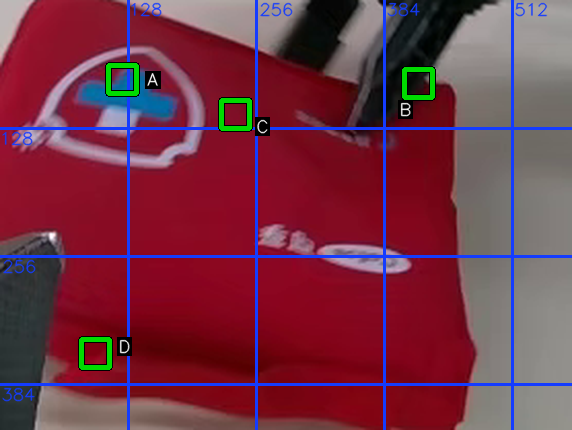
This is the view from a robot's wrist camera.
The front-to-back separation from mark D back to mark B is 7.8 cm.
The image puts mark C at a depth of 28.4 cm.
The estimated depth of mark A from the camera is 28.1 cm.
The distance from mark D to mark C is 9.6 cm.
